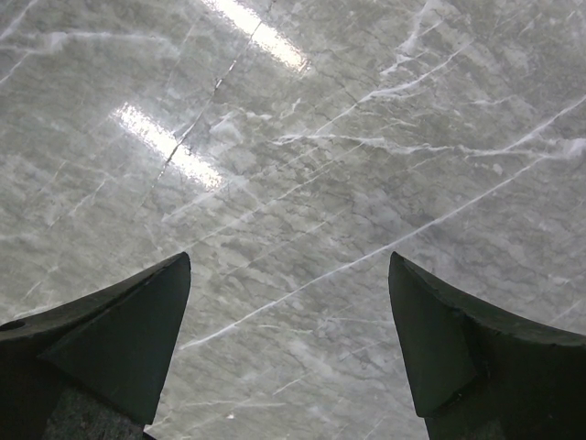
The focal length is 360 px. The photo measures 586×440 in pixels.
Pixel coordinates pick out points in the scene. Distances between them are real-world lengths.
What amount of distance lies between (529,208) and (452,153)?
74 mm

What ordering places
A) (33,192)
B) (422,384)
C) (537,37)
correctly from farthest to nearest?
(33,192)
(537,37)
(422,384)

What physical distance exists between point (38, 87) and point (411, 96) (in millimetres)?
276

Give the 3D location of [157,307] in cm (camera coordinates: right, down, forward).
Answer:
(-4.6, 2.9, 11.7)

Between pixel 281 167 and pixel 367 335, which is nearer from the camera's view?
pixel 281 167

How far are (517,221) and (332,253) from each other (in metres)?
0.14

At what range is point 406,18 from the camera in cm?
24.1

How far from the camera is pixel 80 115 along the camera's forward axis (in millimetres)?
272

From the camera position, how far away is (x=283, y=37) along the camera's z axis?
24.8cm

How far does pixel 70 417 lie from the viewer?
7.5 centimetres

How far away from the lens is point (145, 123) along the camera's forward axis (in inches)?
10.63

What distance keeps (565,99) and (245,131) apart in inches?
8.90

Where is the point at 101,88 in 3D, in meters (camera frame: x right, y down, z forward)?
(-0.148, -0.096, 0.265)

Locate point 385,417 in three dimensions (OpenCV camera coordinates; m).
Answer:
(0.078, 0.182, 0.326)

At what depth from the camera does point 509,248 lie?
27.8 cm

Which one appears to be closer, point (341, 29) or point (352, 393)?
point (341, 29)

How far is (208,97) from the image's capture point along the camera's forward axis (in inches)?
10.32

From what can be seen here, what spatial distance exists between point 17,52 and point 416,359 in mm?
331

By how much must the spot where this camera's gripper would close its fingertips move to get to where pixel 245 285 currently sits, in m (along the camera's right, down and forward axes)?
(-0.040, 0.038, 0.151)

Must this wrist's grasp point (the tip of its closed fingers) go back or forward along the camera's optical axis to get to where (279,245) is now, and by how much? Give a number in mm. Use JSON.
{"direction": "forward", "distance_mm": 139}

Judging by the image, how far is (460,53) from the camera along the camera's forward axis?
24.4 cm

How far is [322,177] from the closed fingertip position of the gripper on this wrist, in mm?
134

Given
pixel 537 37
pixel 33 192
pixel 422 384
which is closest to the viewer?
pixel 422 384

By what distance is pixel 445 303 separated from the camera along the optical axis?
0.09 m

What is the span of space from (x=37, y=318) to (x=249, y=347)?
249 millimetres

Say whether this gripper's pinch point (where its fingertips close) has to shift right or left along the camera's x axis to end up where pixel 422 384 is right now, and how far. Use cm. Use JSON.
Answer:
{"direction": "right", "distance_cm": 4.2}

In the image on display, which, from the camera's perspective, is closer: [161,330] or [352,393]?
[161,330]
